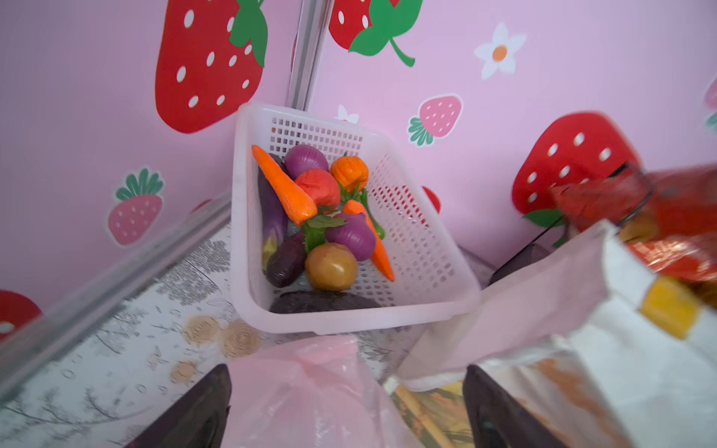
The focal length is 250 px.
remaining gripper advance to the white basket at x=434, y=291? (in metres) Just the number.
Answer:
0.191
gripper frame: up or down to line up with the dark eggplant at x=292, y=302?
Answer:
down
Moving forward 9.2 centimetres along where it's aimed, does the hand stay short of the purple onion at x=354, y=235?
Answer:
Yep
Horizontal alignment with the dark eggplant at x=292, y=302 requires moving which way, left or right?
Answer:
left
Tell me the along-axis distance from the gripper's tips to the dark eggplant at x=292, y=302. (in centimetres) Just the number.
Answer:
14.4
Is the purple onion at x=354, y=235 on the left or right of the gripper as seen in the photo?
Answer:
right
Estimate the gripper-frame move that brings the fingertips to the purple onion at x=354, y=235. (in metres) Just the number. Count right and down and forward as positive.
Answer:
[+0.012, +0.059, +0.229]
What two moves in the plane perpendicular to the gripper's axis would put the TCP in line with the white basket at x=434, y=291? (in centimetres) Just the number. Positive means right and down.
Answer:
[+11.3, +11.6]
